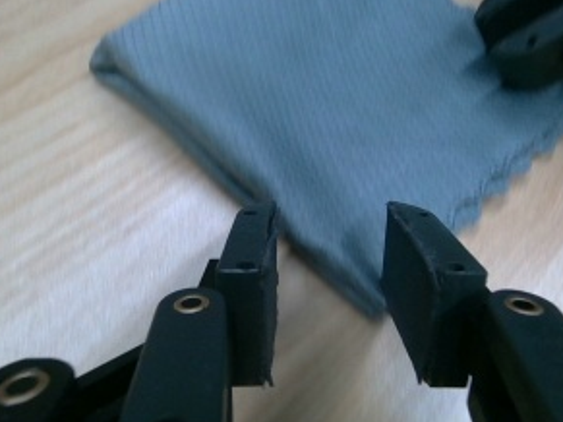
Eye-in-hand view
Input: Measured from the camera, is pixel 256,33 farther than pixel 333,370?
A. Yes
B. No
Output: A
Input: What depth does the camera see pixel 76,330 at?
A. 7 centimeters
B. 10 centimeters
Output: B
Input: Say the depth of pixel 364,78.
A. 9 centimeters
B. 14 centimeters
Output: B
